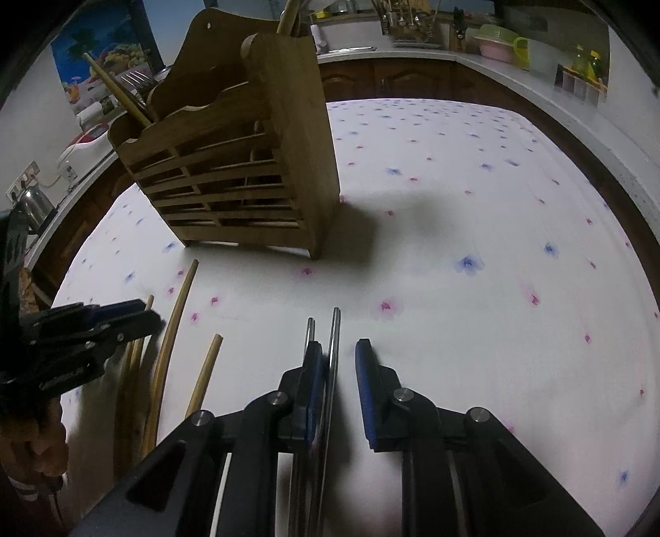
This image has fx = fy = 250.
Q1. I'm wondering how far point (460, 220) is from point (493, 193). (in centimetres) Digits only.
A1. 5.5

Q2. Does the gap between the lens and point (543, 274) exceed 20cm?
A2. No

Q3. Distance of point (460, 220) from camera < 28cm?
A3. Yes

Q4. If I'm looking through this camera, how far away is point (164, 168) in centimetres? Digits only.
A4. 12.7

